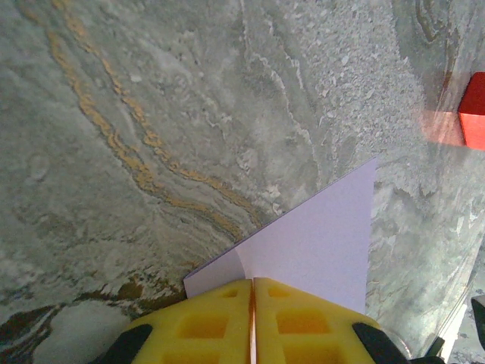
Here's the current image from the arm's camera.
I need to know whether the red block is less than 3 inches from the hand's fingertips. (Y/N) N
How far am I from the paper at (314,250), measured at the fingertips? Measure in inches. 1.4 inches
